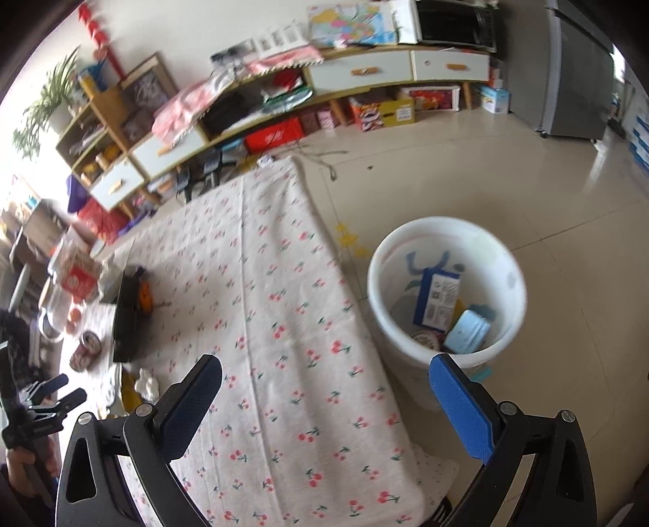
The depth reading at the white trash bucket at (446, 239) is 308 mm.
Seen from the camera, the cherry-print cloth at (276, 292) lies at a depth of 278 mm.
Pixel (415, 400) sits 355 mm from the camera.
